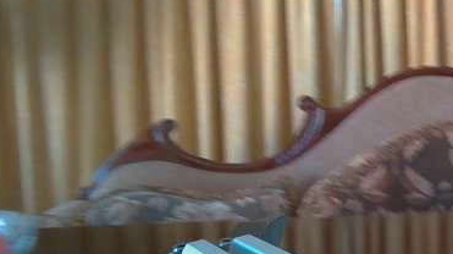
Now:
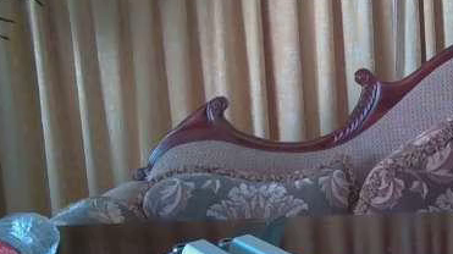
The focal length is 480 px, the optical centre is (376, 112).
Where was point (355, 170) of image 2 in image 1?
[295, 189]
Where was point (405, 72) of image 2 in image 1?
[347, 99]
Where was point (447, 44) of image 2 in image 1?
[386, 74]
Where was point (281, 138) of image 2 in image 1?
[226, 160]
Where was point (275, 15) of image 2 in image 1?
[224, 42]
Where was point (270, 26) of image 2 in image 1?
[219, 52]
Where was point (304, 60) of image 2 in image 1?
[251, 86]
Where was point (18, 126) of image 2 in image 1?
out of view
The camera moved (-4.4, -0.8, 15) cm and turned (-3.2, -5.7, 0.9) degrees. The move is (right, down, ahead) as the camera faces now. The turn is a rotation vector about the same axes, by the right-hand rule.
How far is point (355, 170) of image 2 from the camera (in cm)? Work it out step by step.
In image 1: (295, 189)
Lens distortion: small
Corrected for the turn = (295, 189) rotated by (3.2, 5.7, -0.9) degrees = (345, 162)
Parallax in x = 345 − 355 = -10 px
Pixels from centre = 345 − 376 = -31 px
Depth = (focal length × move right − pixels from centre × move ahead) / parallax = (480 × (-4.4) − (-31) × 15) / (-10) = (-2112 − (-465)) / (-10) = -1647 / (-10) = 164.7 cm
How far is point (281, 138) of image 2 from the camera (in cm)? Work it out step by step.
In image 1: (226, 160)
Lens distortion: small
Corrected for the turn = (226, 160) rotated by (3.2, 5.7, -0.9) degrees = (278, 134)
Parallax in y = 134 − 138 = -4 px, too small to triangulate
Depth ≈ 236.2 cm
